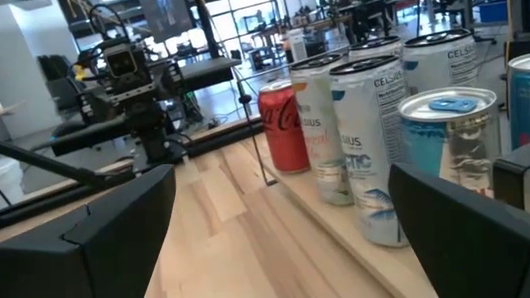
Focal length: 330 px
Is the red can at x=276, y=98 on the gripper's line, within 0.04 metres? Answer yes or no. no
